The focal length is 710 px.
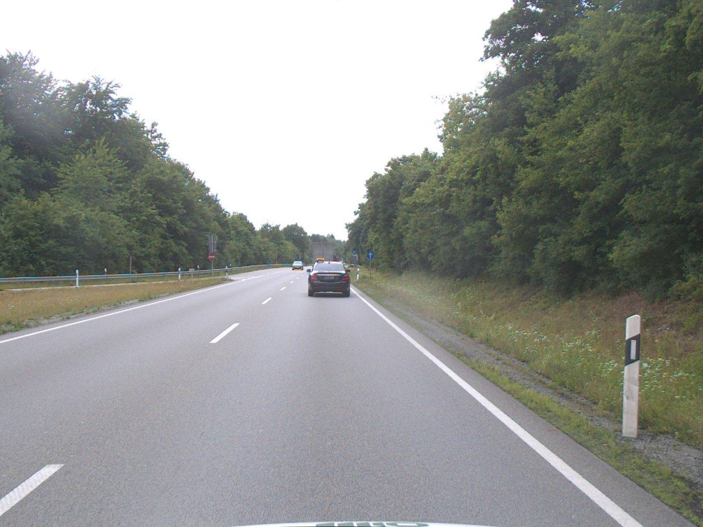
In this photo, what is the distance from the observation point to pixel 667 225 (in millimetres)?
14485

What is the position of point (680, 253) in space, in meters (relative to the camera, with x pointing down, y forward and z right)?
(-0.20, 15.23, 6.98)

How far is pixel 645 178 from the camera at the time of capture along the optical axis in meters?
15.1

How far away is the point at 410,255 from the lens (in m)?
51.1

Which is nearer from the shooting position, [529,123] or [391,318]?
[391,318]

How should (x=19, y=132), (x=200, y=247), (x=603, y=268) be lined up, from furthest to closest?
(x=200, y=247)
(x=19, y=132)
(x=603, y=268)

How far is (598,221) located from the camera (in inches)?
731

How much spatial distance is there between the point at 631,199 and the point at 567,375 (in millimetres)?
6964

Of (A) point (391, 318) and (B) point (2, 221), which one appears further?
(B) point (2, 221)

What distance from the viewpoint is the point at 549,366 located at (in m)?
10.2

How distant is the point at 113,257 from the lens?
2492 inches

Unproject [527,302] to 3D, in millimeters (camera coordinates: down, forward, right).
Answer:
(1191, 22819, 5625)

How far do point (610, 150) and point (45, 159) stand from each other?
67212mm

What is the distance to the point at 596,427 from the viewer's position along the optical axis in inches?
265

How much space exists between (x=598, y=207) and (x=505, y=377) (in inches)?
399

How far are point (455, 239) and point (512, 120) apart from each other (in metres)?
9.18

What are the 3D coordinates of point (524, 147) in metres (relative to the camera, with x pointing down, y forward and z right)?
(-3.51, 22.58, 5.47)

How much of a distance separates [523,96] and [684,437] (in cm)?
1737

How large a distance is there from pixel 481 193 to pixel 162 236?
50.1 meters

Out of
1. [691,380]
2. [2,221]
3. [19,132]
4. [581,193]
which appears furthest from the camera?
[19,132]

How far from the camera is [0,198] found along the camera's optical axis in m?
63.0

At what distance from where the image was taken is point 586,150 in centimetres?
1708

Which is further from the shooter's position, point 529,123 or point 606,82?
point 529,123
